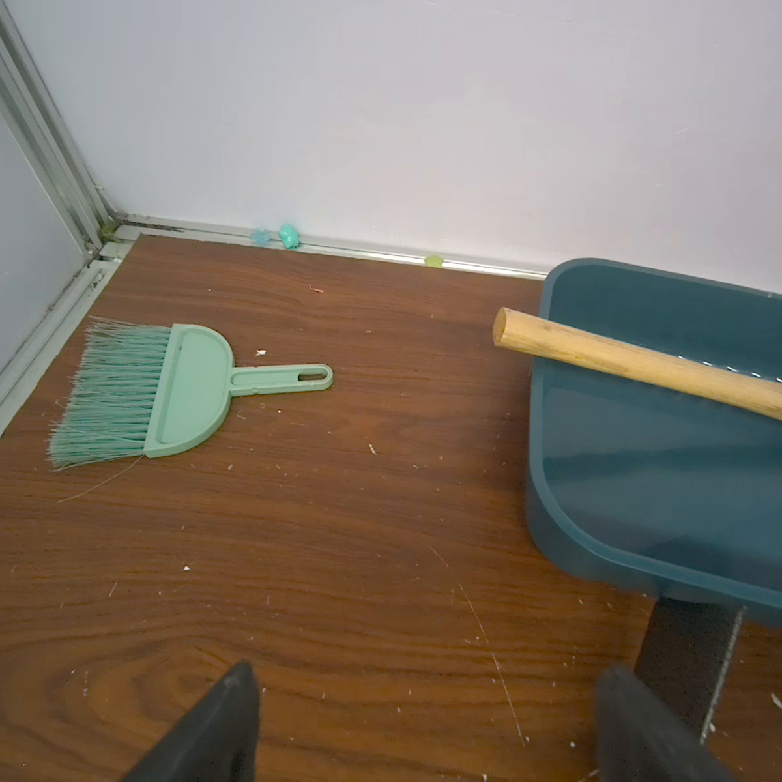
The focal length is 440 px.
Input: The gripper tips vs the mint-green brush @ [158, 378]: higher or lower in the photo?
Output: lower
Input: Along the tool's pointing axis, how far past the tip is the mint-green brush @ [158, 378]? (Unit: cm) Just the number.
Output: 25.8
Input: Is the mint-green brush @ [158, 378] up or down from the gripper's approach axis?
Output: down
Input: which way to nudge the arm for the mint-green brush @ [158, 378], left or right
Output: left
